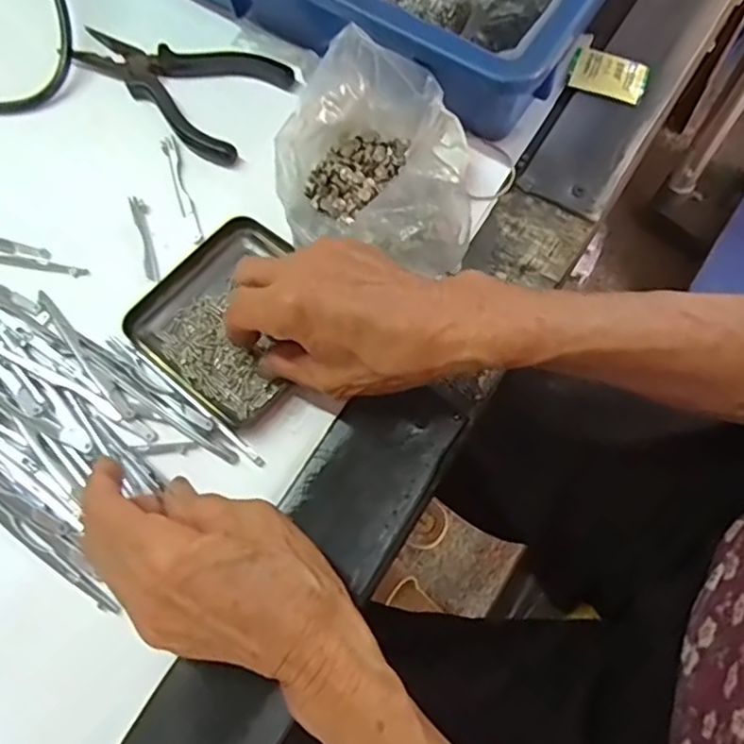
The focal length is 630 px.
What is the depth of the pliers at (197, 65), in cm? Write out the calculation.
Opposite edges: (78, 51), (232, 166)
Physical size across the view ≈ 12.6 cm
Apparent size = √((232 - 78)² + (166 - 51)²) = 192 px
Distance = focal length × physical size / apparent size = 630 × 12.6 / 192 = 41.3 cm
